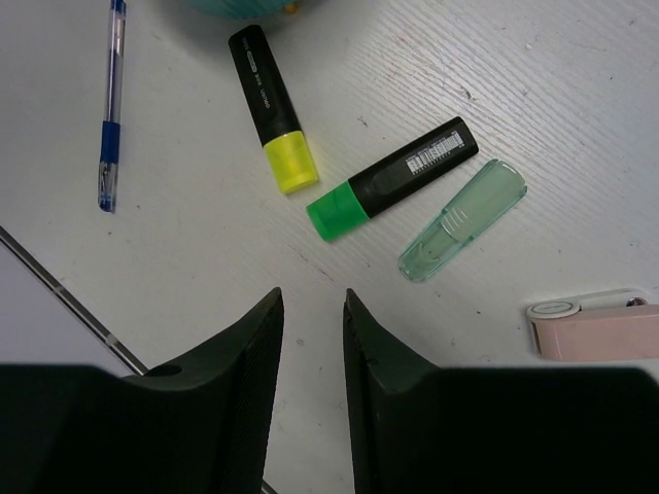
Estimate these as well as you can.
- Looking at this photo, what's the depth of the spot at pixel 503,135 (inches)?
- about 9.0 in
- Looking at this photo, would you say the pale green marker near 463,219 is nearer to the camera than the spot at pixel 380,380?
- no
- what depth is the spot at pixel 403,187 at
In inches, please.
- about 9.2 in
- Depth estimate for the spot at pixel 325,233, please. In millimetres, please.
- about 250 mm
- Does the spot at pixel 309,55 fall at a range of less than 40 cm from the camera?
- yes
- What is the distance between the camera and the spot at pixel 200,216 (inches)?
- about 11.3 in
